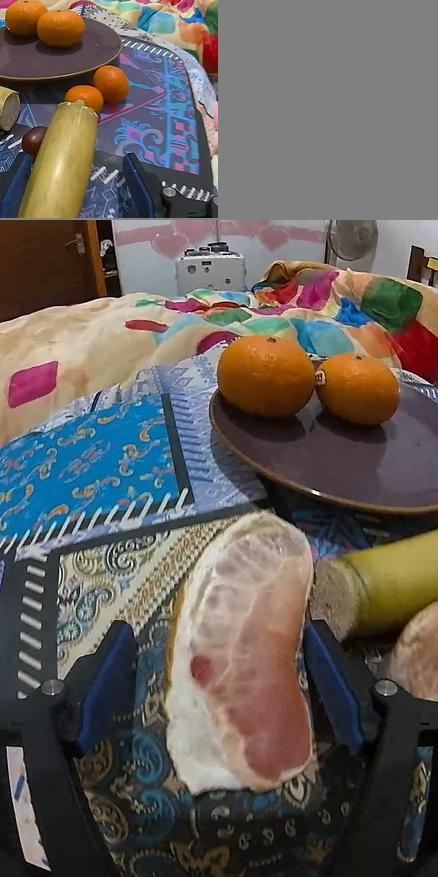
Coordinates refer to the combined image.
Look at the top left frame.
### Out of the brown plate located at 29,60 and the small dark round fruit located at 34,138, which is closer in?
The small dark round fruit

### Find the real distance, not the image one, between the brown plate located at 29,60 and the small dark round fruit located at 34,138. In mm, please.
Roughly 121 mm

### Depth estimate for pixel 108,15, please. In mm, please.
Roughly 414 mm

### How far away from the viewer does pixel 168,40 sit (mm)?
Roughly 458 mm

### How far away from the viewer does pixel 109,149 sit (mm)?
Roughly 142 mm

### I want to know how far pixel 177,155 is from the camera. In mm, please.
Roughly 148 mm

